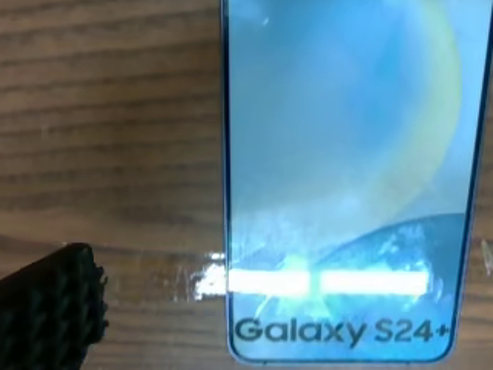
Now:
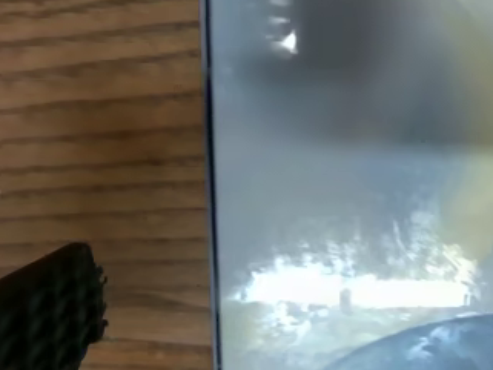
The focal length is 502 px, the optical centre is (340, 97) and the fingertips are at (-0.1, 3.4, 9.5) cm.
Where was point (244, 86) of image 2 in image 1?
[253, 37]
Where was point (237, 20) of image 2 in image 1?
out of view
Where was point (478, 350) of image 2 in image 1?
[434, 244]
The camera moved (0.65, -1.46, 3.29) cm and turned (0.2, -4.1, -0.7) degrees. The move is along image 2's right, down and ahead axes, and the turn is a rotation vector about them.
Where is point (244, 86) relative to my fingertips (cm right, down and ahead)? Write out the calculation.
In image 1: (253, 37)
Lens distortion: small
Corrected for the turn = (253, 37) rotated by (-0.2, 4.1, 0.7) degrees = (290, 39)
Parallax in y = 39 − 86 = -47 px
Pixels from centre = 39 − 97 = -58 px
Depth = (focal length × move down − pixels from centre × move ahead) ÷ parallax = (502 × (-1.46) − (-58) × 3.29) ÷ (-47) = (-732.92 − (-190.82)) ÷ (-47) = -542.1 ÷ (-47) = 11.5 cm
Right of the camera = (x − centre x) × depth ÷ focal length = (244 − 340) × 11.5 ÷ 502 = -2.2 cm
Down from the camera = (y − centre y) × depth ÷ focal length = (86 − 97) × 11.5 ÷ 502 = -0.3 cm
From the fingertips = (right, down, depth) − fingertips = (-2.2, -0.3, 11.5) − (-0.1, 3.4, 9.5) = (-2.1, -3.7, 2.0) cm
Between the fingers? no
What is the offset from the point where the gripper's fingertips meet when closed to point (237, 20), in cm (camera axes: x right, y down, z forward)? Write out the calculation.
In image 1: out of view, so can't triangulate
Depth ≈ 10.2 cm
Right of the camera = (x − centre x) × depth ÷ focal length = (237 − 340) × 10.2 ÷ 502 = -2.1 cm
Down from the camera = (y − centre y) × depth ÷ focal length = (20 − 97) × 10.2 ÷ 502 = -1.6 cm
From the fingertips = (right, down, depth) − fingertips = (-2.1, -1.6, 10.2) − (-0.1, 3.4, 9.5) = (-2.0, -5.0, 0.7) cm
Between the fingers? no
